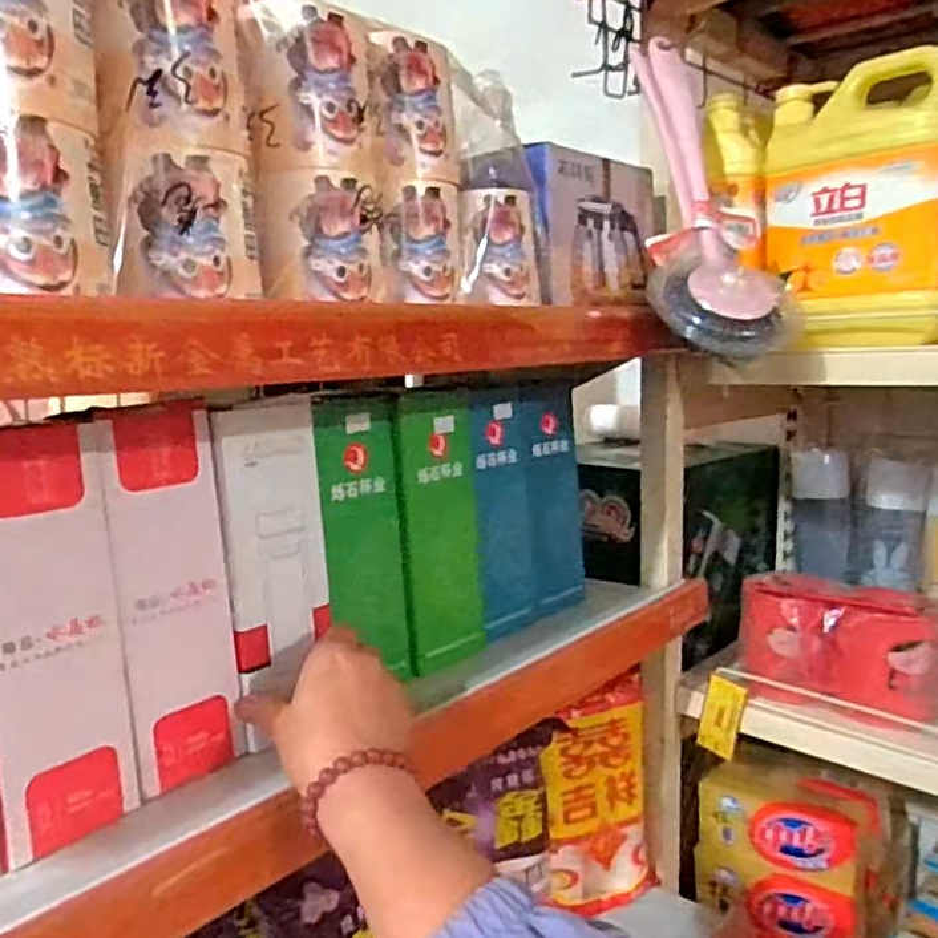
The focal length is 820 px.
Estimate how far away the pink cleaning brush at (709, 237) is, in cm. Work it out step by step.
Opposite edges: (631, 53), (761, 355)
Real span parallel to the image plane ≈ 26.6 cm
Apparent span = √((761 - 631)² + (355 - 53)²) = 329 px
Depth = focal length · real span / apparent span = 820 · 26.6 / 329 = 66.3 cm
